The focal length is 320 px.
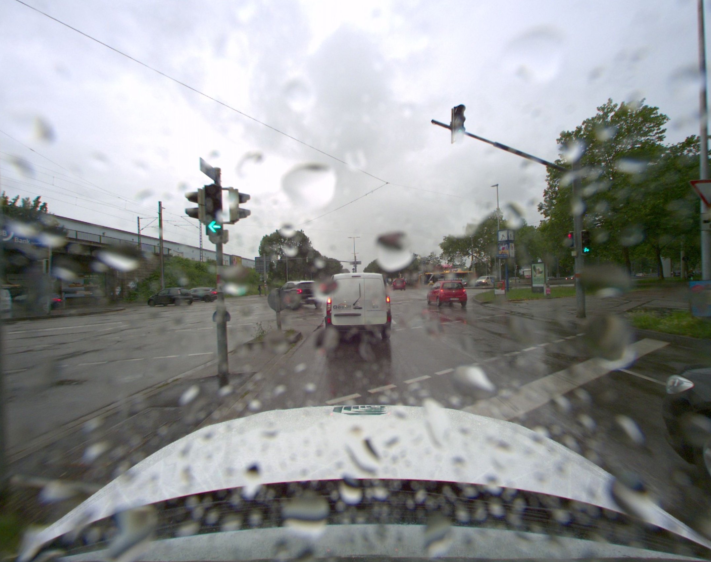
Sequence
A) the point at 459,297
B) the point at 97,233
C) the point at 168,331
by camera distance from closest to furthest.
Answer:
the point at 168,331, the point at 459,297, the point at 97,233

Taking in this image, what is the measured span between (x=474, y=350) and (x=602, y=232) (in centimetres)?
2988

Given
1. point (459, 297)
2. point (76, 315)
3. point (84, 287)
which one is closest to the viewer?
point (459, 297)

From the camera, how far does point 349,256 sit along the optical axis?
801 centimetres

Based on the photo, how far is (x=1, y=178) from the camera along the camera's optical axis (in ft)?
7.17

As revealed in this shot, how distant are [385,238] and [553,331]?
546 cm

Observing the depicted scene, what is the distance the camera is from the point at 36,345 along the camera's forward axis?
9.27 m

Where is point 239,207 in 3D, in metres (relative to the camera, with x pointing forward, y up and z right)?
(5.53, 1.24, -2.00)

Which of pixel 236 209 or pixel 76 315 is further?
pixel 76 315

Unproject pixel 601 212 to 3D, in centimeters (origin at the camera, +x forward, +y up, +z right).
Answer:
(2952, 623, 2259)

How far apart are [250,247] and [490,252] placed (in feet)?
259

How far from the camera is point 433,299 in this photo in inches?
773

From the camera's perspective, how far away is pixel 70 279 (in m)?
34.1

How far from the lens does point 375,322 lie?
7914 mm

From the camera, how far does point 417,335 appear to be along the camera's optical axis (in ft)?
29.0

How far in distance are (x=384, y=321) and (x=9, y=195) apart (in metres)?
6.76

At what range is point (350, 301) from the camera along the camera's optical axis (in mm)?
7904

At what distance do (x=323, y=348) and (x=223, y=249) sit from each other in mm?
3440

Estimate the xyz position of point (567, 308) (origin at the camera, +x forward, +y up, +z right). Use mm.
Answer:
(14268, -1218, 9392)

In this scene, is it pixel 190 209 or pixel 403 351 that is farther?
pixel 403 351

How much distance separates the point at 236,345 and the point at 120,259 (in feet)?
135

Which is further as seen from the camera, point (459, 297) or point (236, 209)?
point (459, 297)

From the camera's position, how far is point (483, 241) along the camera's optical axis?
72.7 meters
